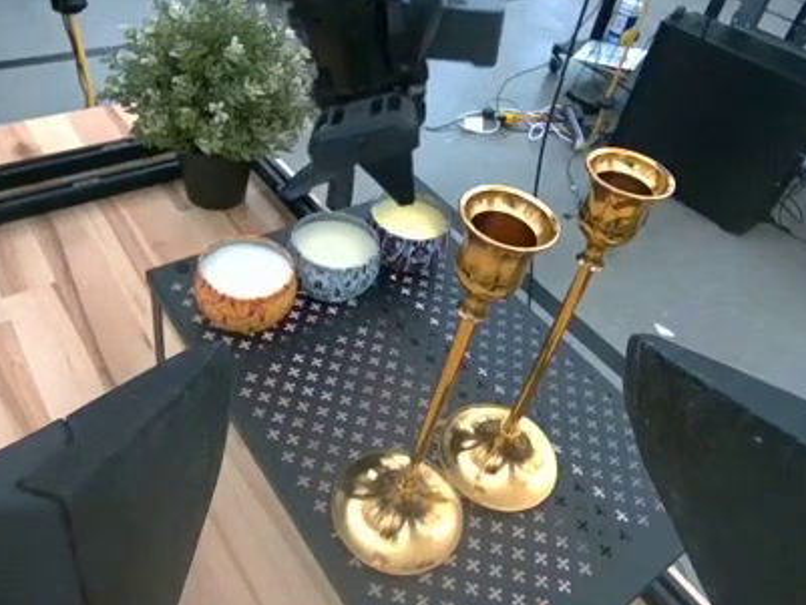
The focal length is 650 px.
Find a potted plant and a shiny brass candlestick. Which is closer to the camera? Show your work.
Potted plant: at (210, 67), depth ≈ 57.5 cm
Shiny brass candlestick: at (398, 507), depth ≈ 31.9 cm
Compare the depths: 31.9 < 57.5
Closer: shiny brass candlestick
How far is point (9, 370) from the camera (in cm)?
51.9
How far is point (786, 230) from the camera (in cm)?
237.6
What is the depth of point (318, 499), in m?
0.332
